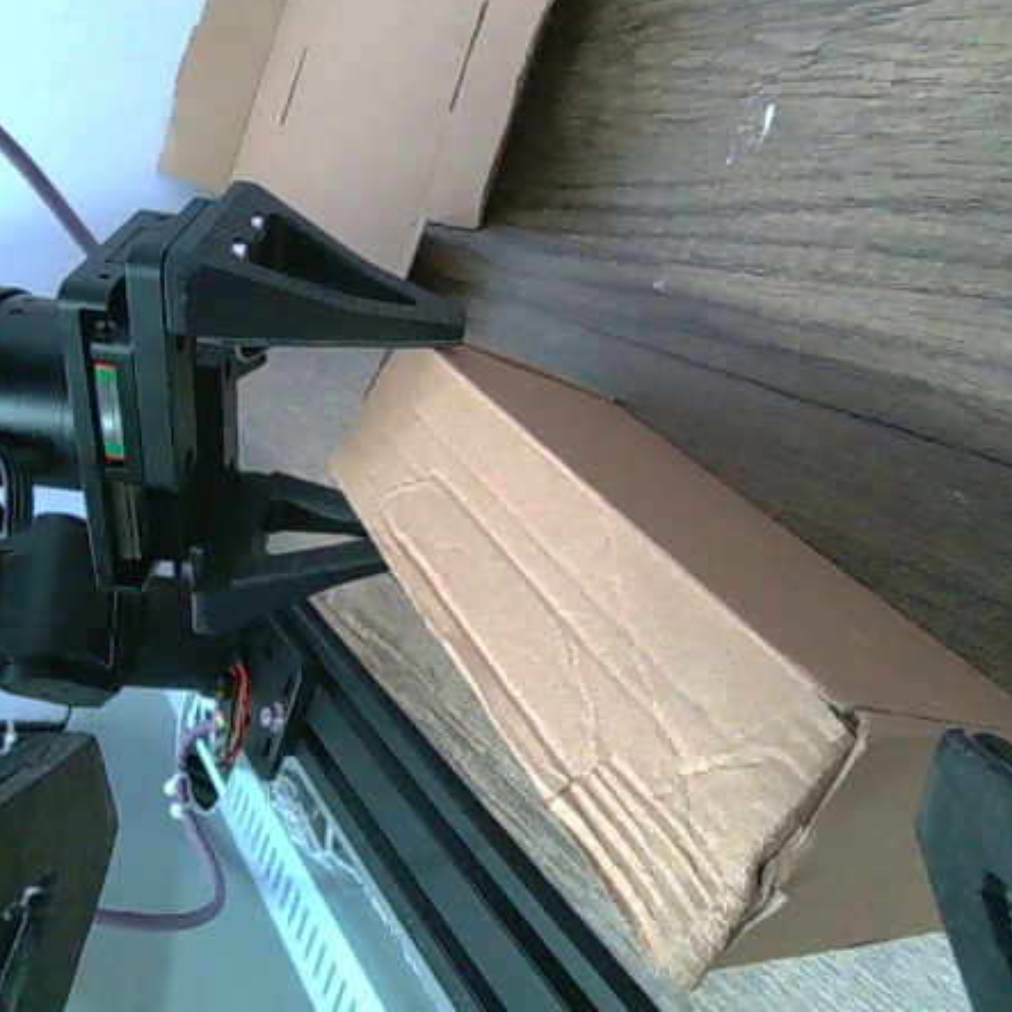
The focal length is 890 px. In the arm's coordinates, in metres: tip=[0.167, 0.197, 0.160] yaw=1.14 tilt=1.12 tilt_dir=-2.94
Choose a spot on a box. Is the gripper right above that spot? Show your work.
Box: pixel (723, 713)
Where the gripper would land: (843, 794)
Error right in the picture ≈ -0.018 m
Error up in the picture ≈ 0.013 m
Picture right, in the arm's axes = (cos(yaw), sin(yaw)) = (cos(1.14), sin(1.14)) = (0.418, 0.909)
Picture up, in the arm's axes = (-sin(yaw), cos(yaw)) = (-0.909, 0.418)
Move = error right × picture right + error up × picture up = -0.018 × (0.418, 0.909) + 0.013 × (-0.909, 0.418) = (-0.019, -0.011) m
Goal = tip + move = (0.167, 0.197) + (-0.019, -0.011) = (0.148, 0.186) m
Distance to move = √((-0.019)² + (-0.011)²) = 0.022 m
Lined up (within 0.02 m)? 0.022 ≥ 0.02, so no
